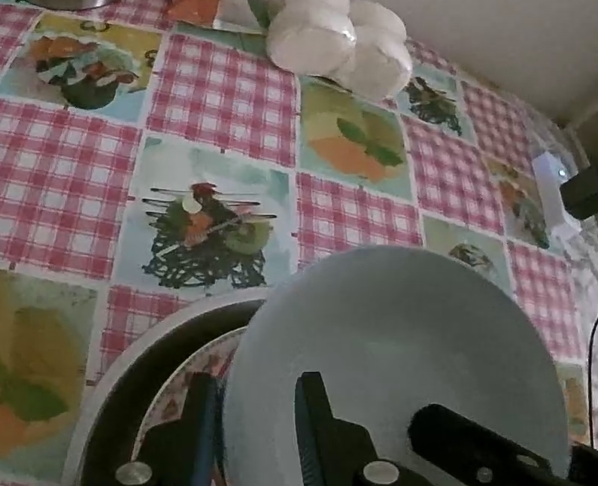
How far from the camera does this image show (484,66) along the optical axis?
66.4 centimetres

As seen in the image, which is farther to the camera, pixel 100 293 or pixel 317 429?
pixel 100 293

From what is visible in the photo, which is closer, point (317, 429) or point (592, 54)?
point (317, 429)

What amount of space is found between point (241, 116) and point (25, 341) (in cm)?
24.2

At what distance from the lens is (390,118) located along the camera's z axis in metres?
0.46

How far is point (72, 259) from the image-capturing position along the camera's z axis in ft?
0.83

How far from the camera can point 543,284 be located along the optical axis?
46.5 centimetres

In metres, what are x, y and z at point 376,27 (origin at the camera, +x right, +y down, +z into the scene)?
(0.079, -0.210, 0.412)

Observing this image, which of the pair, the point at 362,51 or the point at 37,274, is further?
the point at 362,51

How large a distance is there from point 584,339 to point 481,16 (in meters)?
0.46

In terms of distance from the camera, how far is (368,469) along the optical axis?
77 millimetres

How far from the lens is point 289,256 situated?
0.33 meters

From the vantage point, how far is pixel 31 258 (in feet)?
0.80

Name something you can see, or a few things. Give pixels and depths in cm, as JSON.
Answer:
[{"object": "top bowl", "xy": [392, 376], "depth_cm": 16.2}]

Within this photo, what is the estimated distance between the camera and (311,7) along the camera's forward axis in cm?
37.5

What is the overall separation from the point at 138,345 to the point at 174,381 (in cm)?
2.4

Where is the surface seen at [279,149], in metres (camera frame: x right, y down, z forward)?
(-0.015, -0.077, 0.374)

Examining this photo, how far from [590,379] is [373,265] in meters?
0.42
